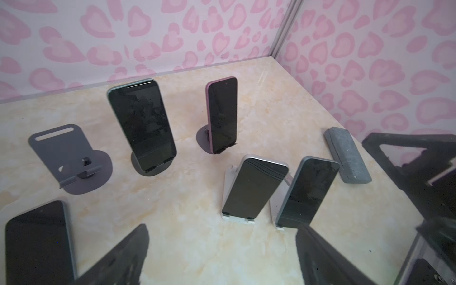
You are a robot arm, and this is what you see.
Q1. To increase the gap between the large black phone near (143, 126) and the purple-rimmed phone near (222, 113) by moving only the large black phone near (143, 126), do I sweep it left or right in the image?
A1. left

Q2. Which edge should a side-to-side scan start from, right or left, if the large black phone near (143, 126) is meant to come ahead of the purple-rimmed phone near (222, 113)?
A2. left

